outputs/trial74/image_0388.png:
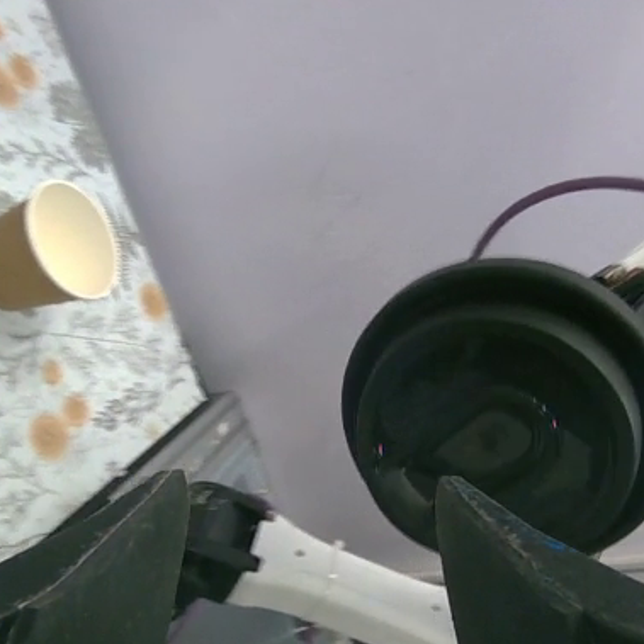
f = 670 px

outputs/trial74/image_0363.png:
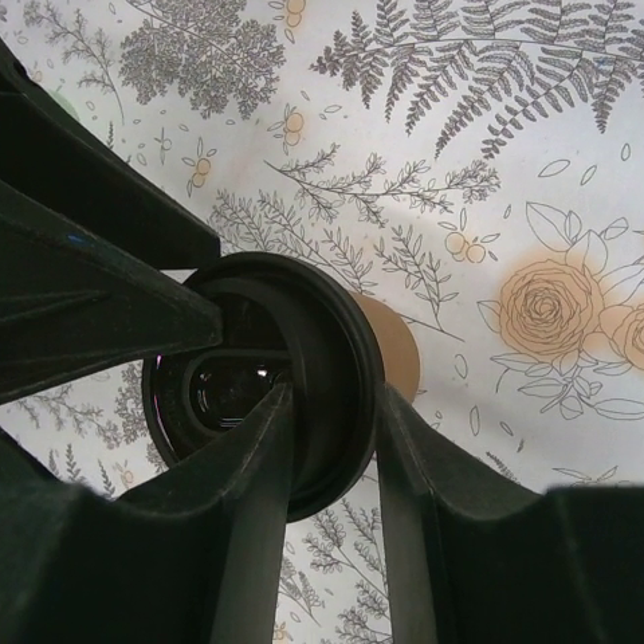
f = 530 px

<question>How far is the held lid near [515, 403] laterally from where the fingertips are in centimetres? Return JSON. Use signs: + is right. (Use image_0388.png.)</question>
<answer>{"right_cm": 5.0}</answer>
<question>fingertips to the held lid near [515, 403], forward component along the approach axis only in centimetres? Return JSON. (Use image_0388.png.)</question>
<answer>{"answer_cm": 2.3}</answer>
